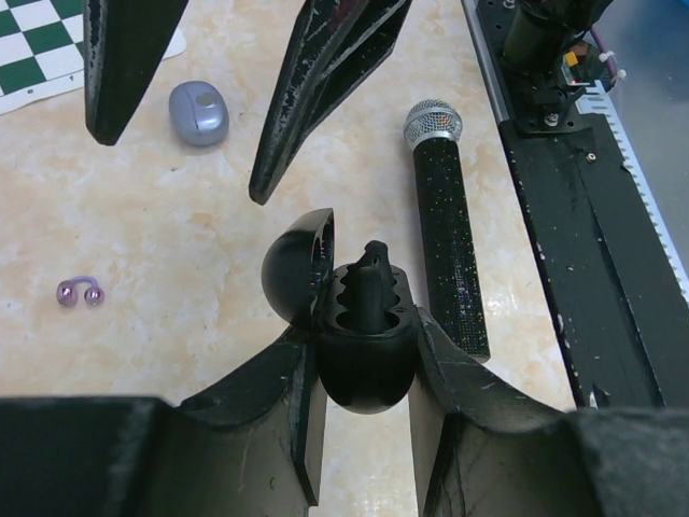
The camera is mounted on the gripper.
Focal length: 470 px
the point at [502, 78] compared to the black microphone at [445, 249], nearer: black microphone at [445, 249]
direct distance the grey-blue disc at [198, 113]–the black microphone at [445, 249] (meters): 0.24
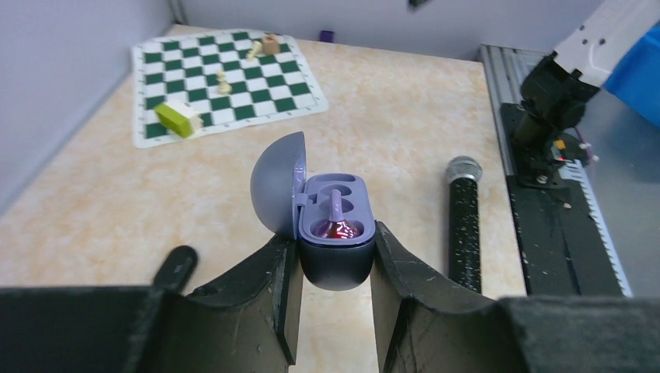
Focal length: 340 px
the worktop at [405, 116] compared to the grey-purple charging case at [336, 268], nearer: grey-purple charging case
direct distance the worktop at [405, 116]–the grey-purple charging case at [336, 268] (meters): 0.54
